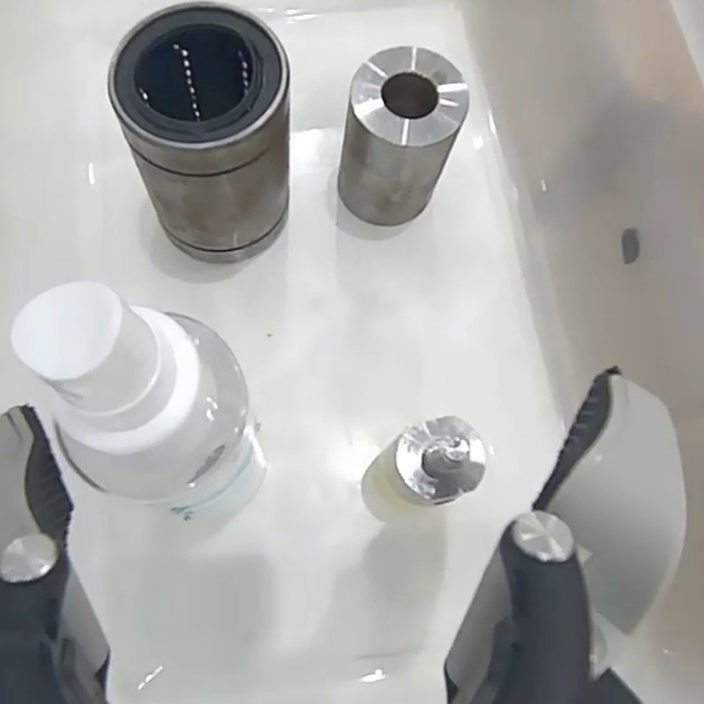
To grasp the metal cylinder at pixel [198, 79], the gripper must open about 4.7 centimetres.
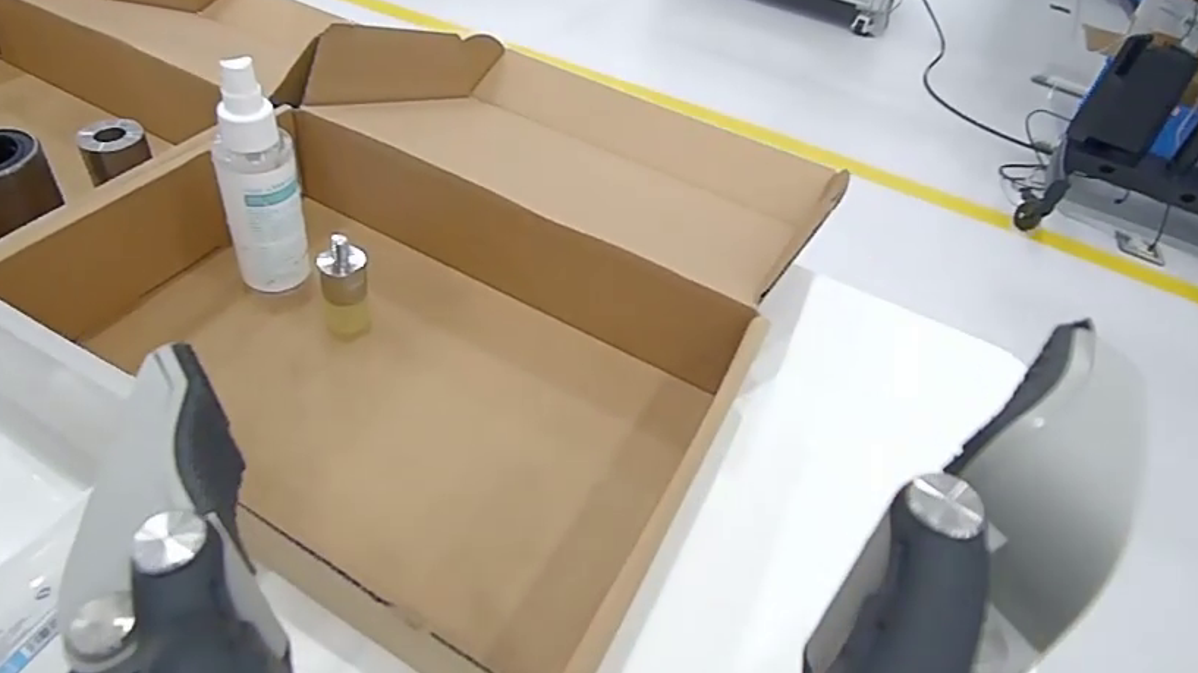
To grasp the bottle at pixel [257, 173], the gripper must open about 3.9 centimetres.
